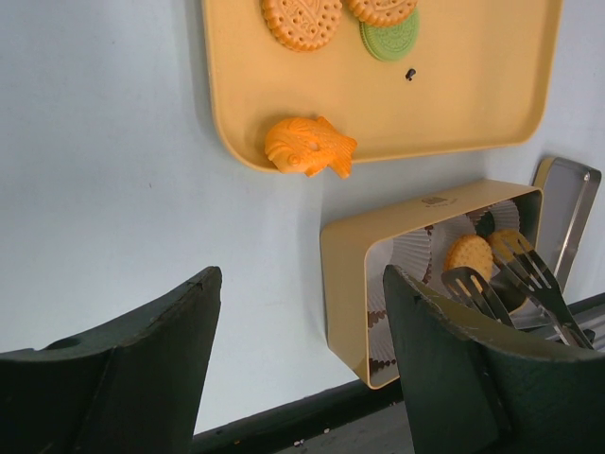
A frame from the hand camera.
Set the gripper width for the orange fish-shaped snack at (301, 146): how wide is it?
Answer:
about 33 millimetres
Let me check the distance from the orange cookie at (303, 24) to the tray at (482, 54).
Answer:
about 170 millimetres
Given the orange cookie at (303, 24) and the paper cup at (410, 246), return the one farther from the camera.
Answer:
the paper cup
